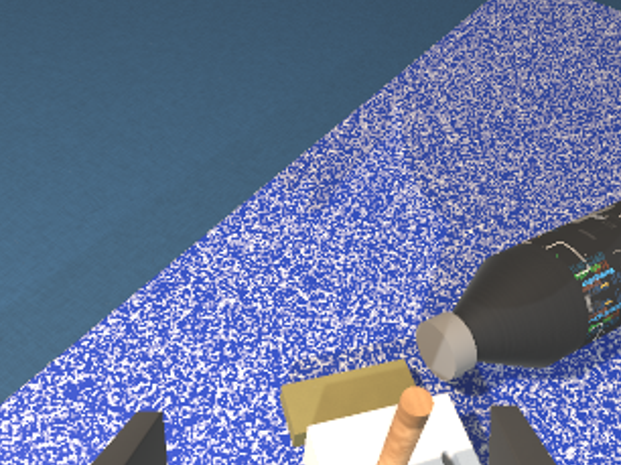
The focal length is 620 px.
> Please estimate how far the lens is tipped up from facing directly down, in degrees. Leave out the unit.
44
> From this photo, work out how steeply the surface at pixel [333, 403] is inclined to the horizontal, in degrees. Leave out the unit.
0
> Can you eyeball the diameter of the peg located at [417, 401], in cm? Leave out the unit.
1.1
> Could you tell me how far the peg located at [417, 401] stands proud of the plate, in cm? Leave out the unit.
7.0
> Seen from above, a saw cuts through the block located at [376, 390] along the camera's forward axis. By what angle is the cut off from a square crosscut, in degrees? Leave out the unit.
15
